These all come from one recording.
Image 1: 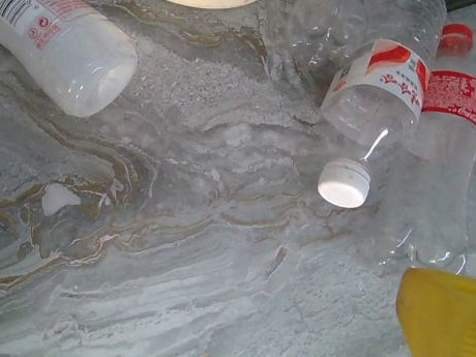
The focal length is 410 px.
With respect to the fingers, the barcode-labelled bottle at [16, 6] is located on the left.
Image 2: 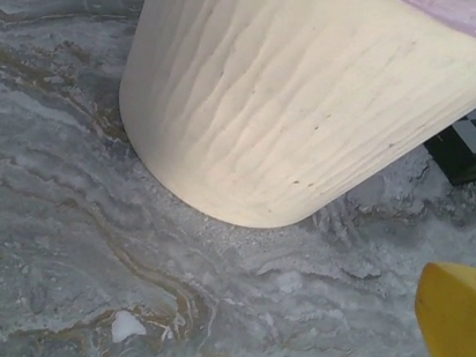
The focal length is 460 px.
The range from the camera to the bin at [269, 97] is 24.5 cm.
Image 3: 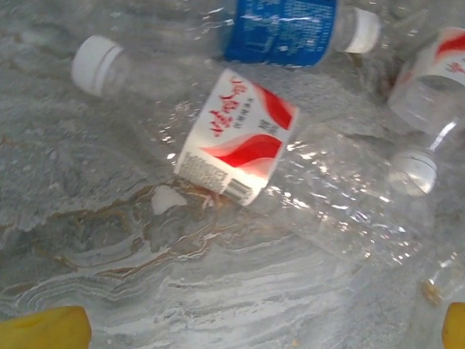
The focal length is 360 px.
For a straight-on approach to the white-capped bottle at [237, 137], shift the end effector 1.4 cm left and 1.8 cm up.
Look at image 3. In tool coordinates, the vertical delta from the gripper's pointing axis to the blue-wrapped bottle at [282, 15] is 7.6 cm up.
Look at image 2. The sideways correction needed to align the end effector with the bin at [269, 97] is 4.4 cm right.
